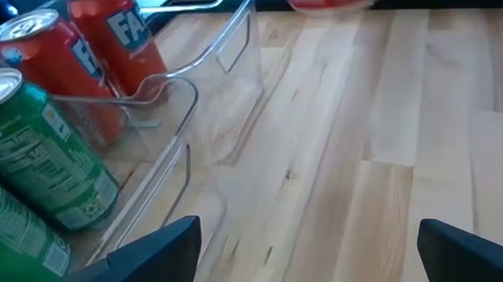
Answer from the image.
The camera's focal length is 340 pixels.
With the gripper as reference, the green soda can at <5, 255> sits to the left.
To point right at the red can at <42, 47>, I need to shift 21 centimeters to the left and 6 centimeters up.
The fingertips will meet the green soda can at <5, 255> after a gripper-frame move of 18 centimeters to the left, 6 centimeters down and 8 centimeters forward.
